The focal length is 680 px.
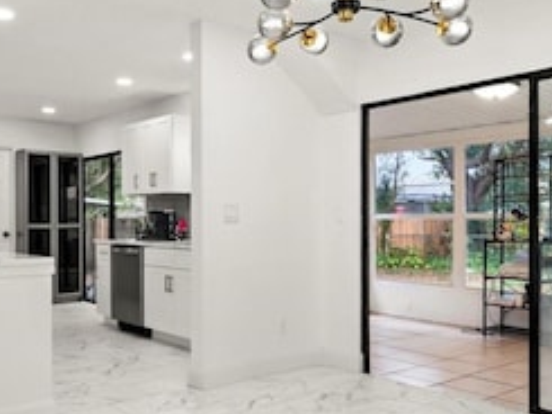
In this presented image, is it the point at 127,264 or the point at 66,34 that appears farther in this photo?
the point at 127,264

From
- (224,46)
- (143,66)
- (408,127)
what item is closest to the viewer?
(224,46)

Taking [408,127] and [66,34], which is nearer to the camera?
[66,34]

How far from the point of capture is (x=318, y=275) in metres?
5.24

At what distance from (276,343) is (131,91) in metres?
3.22

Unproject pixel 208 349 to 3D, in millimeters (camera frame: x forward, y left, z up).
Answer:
(4459, 464, -952)

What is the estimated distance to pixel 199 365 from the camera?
444 centimetres

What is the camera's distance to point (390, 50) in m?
4.85

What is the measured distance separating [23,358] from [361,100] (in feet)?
9.75

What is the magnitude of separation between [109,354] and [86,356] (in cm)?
20

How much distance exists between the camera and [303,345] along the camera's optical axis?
5.12m

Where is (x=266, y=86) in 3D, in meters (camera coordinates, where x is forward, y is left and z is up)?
(4.91, 0.08, 0.87)

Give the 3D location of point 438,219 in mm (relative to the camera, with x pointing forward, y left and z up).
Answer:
(8230, -1882, -152)

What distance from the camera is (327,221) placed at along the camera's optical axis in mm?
5231

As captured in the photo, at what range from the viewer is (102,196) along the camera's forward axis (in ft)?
28.5

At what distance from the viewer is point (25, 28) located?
15.0 feet

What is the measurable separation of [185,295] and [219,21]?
7.96 ft

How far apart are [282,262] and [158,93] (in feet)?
9.27

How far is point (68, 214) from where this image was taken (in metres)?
8.76

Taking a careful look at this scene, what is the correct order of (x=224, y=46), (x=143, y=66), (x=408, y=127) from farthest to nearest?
(x=408, y=127)
(x=143, y=66)
(x=224, y=46)

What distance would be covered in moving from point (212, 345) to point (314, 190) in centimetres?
148

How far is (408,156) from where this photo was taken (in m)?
8.56
